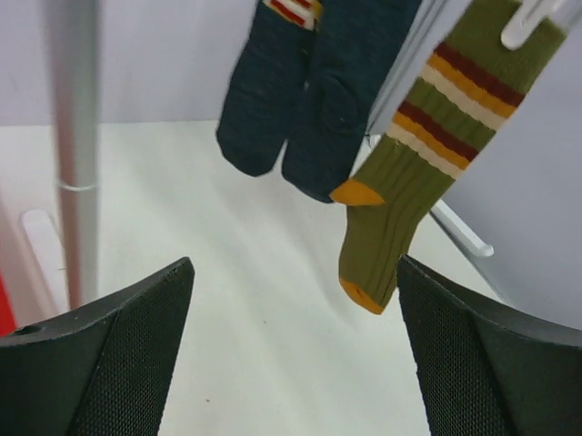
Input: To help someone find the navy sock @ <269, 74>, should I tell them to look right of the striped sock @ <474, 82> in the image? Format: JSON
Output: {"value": "no"}
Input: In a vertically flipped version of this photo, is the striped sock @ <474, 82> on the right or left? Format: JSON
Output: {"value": "right"}
